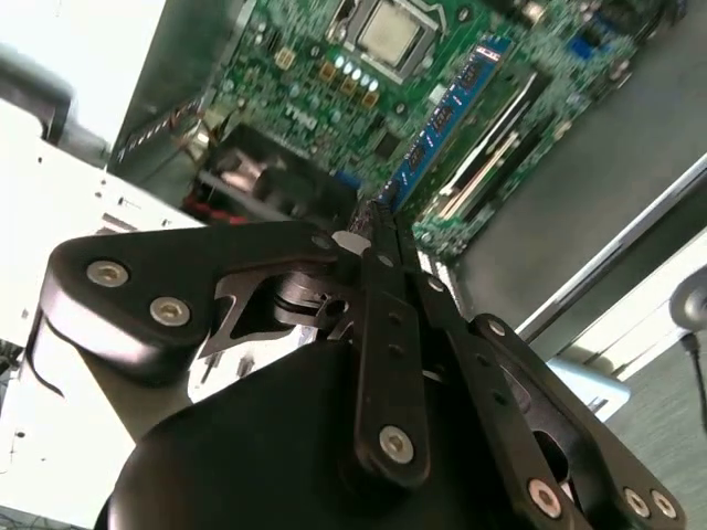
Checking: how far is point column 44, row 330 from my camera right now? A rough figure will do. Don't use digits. Seventy-five millimetres.
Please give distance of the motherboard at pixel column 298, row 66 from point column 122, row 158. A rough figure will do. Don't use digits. One hundred fifty-three millimetres.
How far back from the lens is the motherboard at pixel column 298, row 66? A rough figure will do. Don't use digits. Three hundred nineteen millimetres.
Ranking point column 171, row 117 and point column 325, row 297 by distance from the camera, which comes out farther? Point column 171, row 117.
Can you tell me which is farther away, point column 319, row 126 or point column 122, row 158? Point column 319, row 126.
